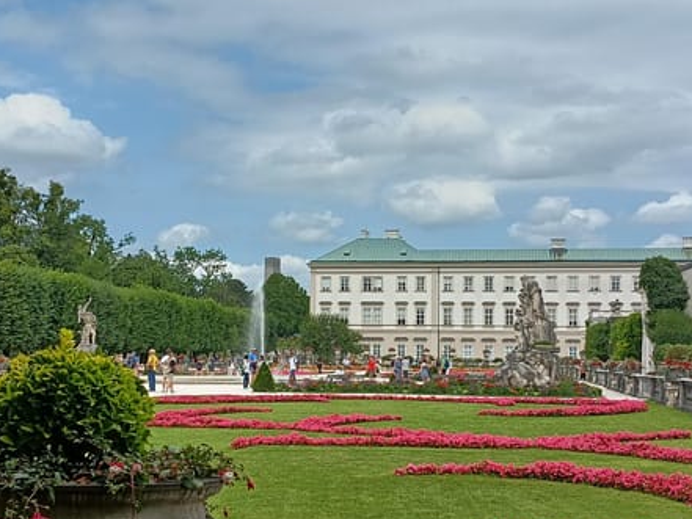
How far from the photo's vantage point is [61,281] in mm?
51020

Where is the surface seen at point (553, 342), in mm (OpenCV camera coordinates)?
(7088, 2869, 35857)

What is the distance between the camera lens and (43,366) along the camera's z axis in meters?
2.92

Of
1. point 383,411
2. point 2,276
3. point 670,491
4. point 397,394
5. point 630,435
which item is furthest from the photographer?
point 2,276

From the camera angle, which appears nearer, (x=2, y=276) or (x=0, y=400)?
(x=0, y=400)

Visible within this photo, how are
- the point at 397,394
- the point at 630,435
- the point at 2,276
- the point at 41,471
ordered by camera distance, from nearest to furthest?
the point at 41,471
the point at 630,435
the point at 397,394
the point at 2,276

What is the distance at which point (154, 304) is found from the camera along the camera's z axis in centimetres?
6242

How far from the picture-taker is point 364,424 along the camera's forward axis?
1963 centimetres

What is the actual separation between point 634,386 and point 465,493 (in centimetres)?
2588

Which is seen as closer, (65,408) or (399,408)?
(65,408)

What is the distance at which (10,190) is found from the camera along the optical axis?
65354 mm

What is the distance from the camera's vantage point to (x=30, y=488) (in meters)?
2.48

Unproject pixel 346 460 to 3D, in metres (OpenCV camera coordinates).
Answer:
(0.00, 2.65, 13.59)

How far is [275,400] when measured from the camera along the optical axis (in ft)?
88.6

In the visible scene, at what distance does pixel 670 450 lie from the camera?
555 inches

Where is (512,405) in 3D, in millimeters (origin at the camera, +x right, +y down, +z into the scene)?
(4117, 3629, 25821)

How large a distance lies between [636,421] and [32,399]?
1990cm

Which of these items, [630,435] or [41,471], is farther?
[630,435]

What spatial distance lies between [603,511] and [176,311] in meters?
57.6

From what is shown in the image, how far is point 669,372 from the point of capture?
109ft

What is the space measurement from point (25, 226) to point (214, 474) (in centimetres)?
6572

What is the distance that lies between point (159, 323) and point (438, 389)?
33.8 m

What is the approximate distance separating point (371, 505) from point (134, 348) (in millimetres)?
51676
